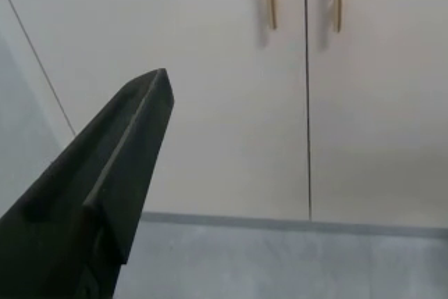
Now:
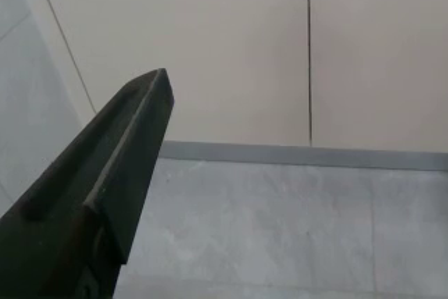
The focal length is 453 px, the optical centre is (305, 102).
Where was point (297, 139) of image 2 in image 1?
[294, 212]
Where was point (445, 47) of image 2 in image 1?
[441, 141]
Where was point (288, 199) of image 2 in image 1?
[288, 268]
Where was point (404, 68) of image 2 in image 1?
[400, 157]
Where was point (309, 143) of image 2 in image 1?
[308, 217]
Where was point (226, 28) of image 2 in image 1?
[226, 123]
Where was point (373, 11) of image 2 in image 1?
[370, 111]
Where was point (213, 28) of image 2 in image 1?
[214, 123]
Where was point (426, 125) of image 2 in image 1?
[423, 204]
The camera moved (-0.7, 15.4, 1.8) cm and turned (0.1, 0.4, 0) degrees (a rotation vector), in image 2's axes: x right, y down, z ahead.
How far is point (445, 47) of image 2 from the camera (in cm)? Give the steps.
In image 1: (441, 141)
Lens distortion: small
Corrected for the turn = (441, 141) rotated by (-0.1, -0.4, 0) degrees = (438, 142)
Parallax in y = 142 - 47 = 95 px
Pixels from centre = 142 - 102 = 40 px
Depth = (focal length · move down - pixels from centre · move ahead) / parallax = (453 · 15.4 - 40 · 1.8) / 95 = (6976.2 - 72) / 95 = 6904.2 / 95 = 72.7 cm
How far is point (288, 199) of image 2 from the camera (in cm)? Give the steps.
In image 1: (288, 268)
Lens distortion: small
Corrected for the turn = (288, 268) rotated by (-0.1, -0.4, 0) degrees = (285, 269)
Parallax in y = 269 - 199 = 70 px
Pixels from centre = 269 - 102 = 167 px
Depth = (focal length · move down - pixels from centre · move ahead) / parallax = (453 · 15.4 - 167 · 1.8) / 70 = (6976.2 - 300.6) / 70 = 6675.6 / 70 = 95.4 cm
